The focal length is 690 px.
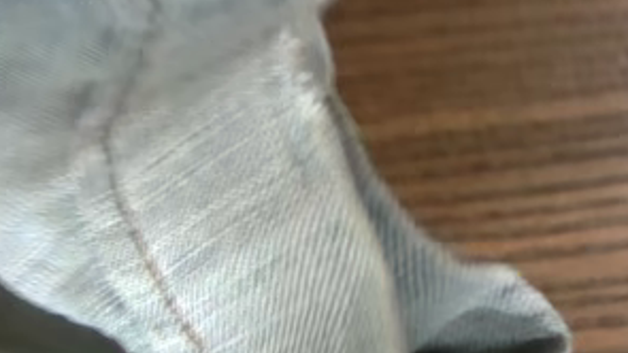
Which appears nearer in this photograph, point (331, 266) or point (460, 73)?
point (331, 266)

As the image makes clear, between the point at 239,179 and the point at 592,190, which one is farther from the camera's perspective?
the point at 592,190

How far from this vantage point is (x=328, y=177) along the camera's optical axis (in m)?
0.085

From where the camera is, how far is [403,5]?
0.111m

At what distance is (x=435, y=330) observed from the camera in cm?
9.8

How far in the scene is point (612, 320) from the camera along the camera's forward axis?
128mm

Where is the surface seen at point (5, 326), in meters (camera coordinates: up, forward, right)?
(-0.026, 0.124, -0.052)

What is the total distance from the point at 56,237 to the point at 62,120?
17 mm

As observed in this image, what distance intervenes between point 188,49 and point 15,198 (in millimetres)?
31

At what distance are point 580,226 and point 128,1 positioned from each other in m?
0.084

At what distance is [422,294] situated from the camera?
0.098 meters

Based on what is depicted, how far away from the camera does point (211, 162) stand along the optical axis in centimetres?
8.7

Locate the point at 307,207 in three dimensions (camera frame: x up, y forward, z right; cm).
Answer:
(-0.4, 8.4, -0.1)

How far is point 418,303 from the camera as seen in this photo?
9.7cm

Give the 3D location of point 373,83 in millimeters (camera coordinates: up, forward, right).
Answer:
(15, 117, 10)

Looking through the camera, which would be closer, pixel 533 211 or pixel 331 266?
pixel 331 266

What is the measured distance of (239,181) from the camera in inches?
3.37

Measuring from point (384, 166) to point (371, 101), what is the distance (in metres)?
0.012

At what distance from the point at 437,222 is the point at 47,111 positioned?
0.066 m

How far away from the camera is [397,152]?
0.121 m
